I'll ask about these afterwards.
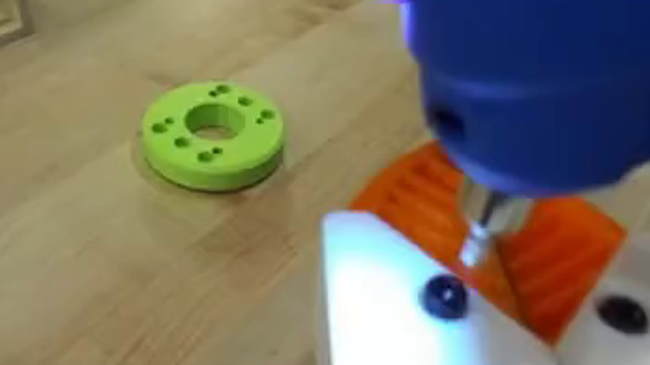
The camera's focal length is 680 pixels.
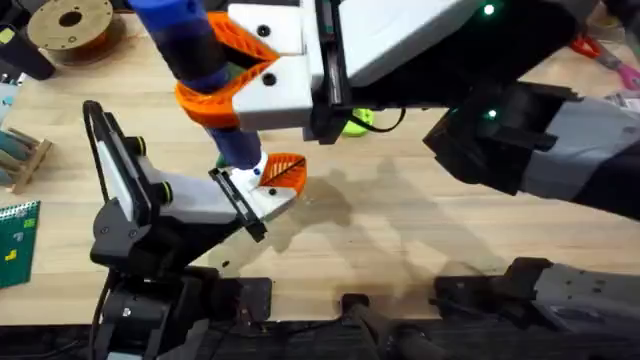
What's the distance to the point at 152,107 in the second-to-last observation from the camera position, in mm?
422 millimetres from the camera.
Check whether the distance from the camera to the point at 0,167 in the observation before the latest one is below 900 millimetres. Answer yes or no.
yes
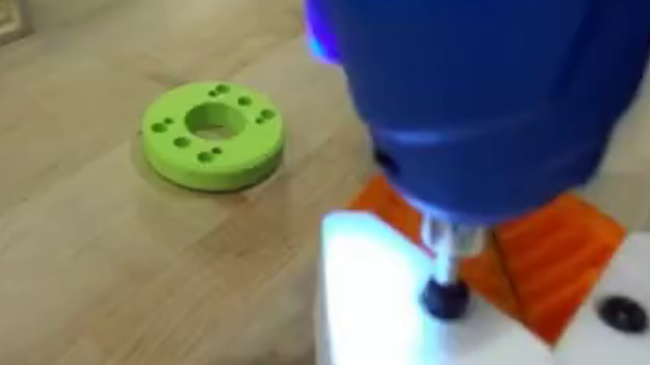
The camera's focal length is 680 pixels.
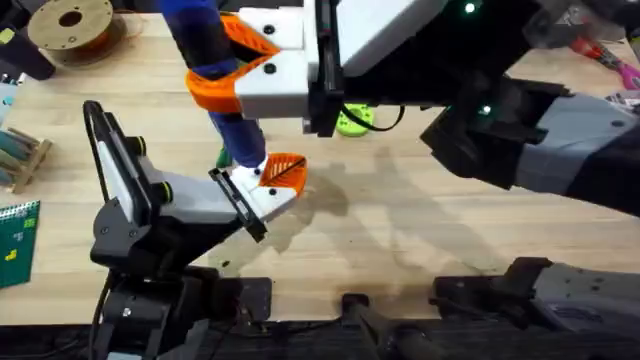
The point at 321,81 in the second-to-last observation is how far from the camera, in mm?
It's 502 millimetres away.
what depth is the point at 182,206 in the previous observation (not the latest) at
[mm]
Close to 390 millimetres.
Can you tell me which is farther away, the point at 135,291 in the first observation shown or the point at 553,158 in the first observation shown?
Looks like the point at 135,291 in the first observation shown.
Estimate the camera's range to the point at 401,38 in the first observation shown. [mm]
The depth is 564 millimetres.
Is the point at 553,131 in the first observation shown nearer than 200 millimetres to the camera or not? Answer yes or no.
yes
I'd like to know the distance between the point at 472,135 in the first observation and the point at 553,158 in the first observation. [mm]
Just about 13 millimetres.
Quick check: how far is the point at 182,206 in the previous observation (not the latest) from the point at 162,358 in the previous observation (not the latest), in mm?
I'd say 98 millimetres.
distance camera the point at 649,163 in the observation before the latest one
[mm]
Roughly 480 millimetres from the viewpoint.
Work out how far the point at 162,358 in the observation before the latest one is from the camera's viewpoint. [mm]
It's roughly 319 millimetres from the lens.
